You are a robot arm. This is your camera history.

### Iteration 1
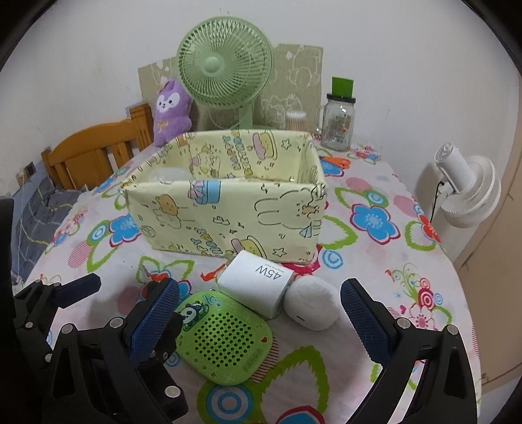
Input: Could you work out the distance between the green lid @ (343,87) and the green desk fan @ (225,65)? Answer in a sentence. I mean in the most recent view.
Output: Going straight from the green lid @ (343,87) to the green desk fan @ (225,65) covers 26.2 centimeters.
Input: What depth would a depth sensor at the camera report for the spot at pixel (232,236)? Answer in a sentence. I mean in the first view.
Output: Along the camera's viewing axis, the spot at pixel (232,236) is 18.8 centimeters out.

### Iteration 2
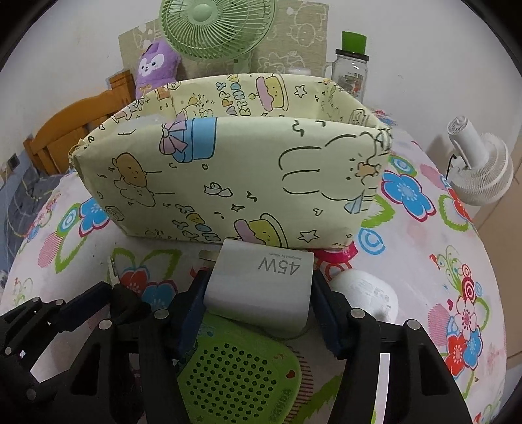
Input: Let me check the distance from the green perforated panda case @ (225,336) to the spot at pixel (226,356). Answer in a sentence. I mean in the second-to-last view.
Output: Measured in 3D, the distance from the green perforated panda case @ (225,336) to the spot at pixel (226,356) is 1.8 centimeters.
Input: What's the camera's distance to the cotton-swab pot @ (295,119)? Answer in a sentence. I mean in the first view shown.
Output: The camera depth at the cotton-swab pot @ (295,119) is 47.4 centimeters.
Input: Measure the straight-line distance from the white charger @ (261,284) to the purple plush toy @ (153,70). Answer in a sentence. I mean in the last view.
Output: The actual distance between the white charger @ (261,284) and the purple plush toy @ (153,70) is close to 54.2 centimeters.
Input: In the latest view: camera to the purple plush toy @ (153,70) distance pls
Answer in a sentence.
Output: The photo places the purple plush toy @ (153,70) at a depth of 33.6 centimeters.
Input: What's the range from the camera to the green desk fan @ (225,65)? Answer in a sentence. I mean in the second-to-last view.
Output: Along the camera's viewing axis, the green desk fan @ (225,65) is 28.9 centimeters out.
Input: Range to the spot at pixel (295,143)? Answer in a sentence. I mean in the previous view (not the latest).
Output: The estimated depth of the spot at pixel (295,143) from the camera is 26.5 centimeters.
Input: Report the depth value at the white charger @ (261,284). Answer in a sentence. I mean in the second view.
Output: Along the camera's viewing axis, the white charger @ (261,284) is 10.4 centimeters out.
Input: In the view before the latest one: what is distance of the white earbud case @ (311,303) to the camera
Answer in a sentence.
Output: The camera depth at the white earbud case @ (311,303) is 15.8 centimeters.
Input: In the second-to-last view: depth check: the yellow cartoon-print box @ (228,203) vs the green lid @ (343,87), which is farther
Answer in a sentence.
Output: Of the yellow cartoon-print box @ (228,203) and the green lid @ (343,87), the more remote from the camera is the green lid.
